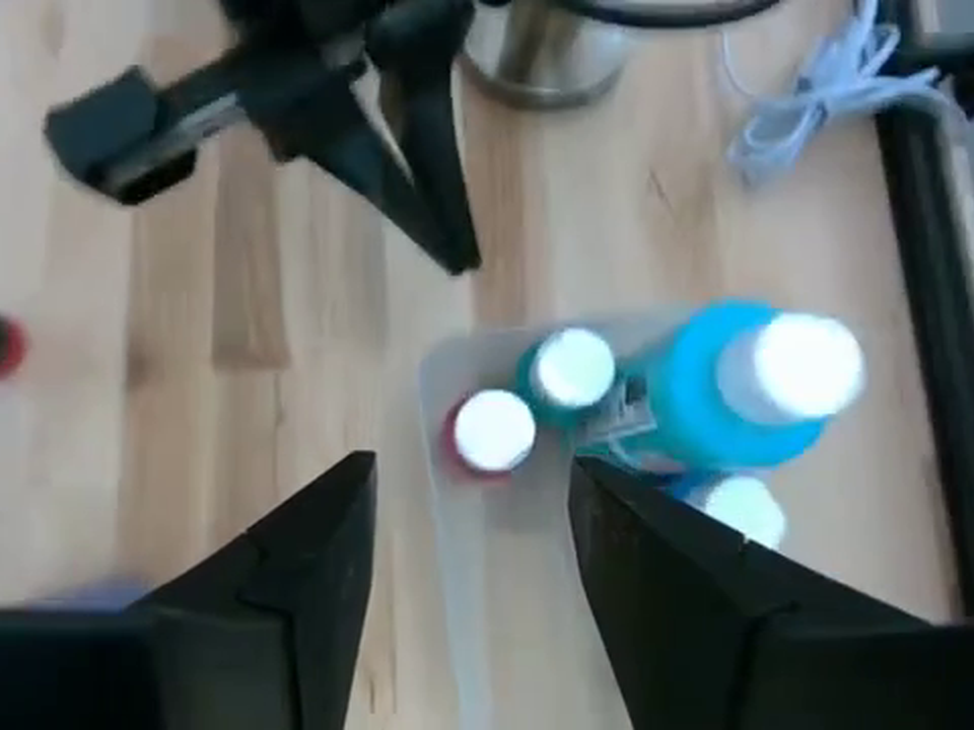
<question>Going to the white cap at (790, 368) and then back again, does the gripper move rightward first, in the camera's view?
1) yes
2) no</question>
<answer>1)</answer>
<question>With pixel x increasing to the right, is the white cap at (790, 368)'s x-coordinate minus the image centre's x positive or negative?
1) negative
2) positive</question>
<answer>2)</answer>
